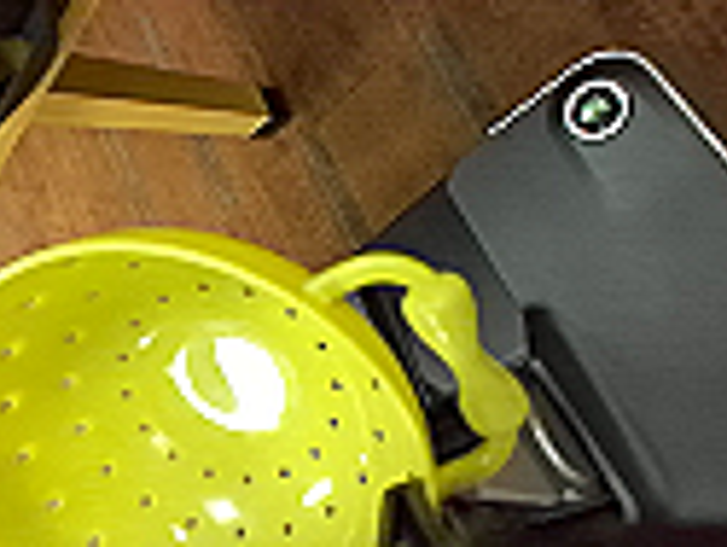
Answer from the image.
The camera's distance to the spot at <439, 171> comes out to 0.915 metres.
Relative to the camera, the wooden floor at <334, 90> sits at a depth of 1.005 metres.
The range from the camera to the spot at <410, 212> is 0.708 metres.
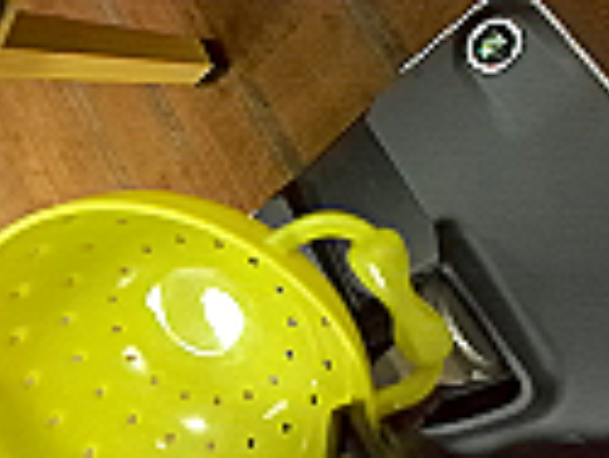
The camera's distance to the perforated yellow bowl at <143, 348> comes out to 0.158 metres.
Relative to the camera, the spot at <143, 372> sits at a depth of 0.157 metres.
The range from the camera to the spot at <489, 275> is 0.507 metres.
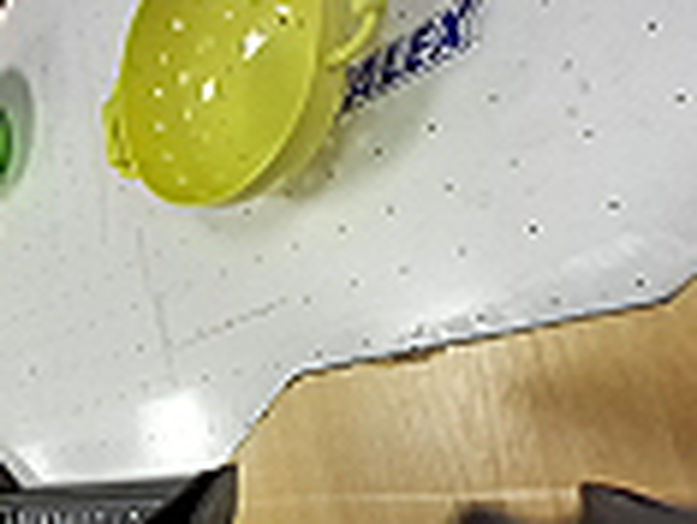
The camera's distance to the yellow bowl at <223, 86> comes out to 0.273 metres.
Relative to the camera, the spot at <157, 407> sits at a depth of 0.320 metres.
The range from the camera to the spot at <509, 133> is 0.202 metres.
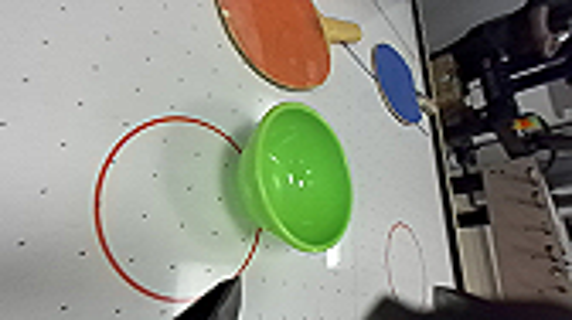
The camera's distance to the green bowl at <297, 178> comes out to 0.273 metres.
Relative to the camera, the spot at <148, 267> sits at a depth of 0.178 metres.
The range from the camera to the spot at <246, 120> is 0.266 metres.
